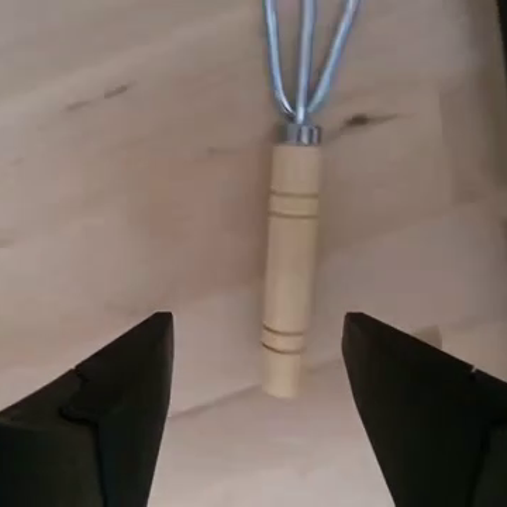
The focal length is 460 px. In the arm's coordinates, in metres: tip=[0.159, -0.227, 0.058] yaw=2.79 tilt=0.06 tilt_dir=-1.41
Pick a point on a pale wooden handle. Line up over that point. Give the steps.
Pale wooden handle: pixel (289, 261)
Where the gripper would land: (252, 253)
Gap right in the picture ≈ 0.012 m
Gap up in the picture ≈ 0.001 m
Picture right, in the arm's axes = (cos(yaw), sin(yaw)) = (cos(2.79), sin(2.79)) = (-0.939, 0.344)
Picture up, in the arm's axes = (-sin(yaw), cos(yaw)) = (-0.344, -0.939)
Move = gap right × picture right + gap up × picture up = 0.012 × (-0.939, 0.344) + 0.001 × (-0.344, -0.939) = (-0.012, 0.003) m
New position = tip + move = (0.159, -0.227) + (-0.012, 0.003) = (0.147, -0.224) m
Distance to move = √((-0.012)² + 0.003²) = 0.012 m
Lined up to begin with (within 0.02 m)? 0.012 < 0.02, so yes
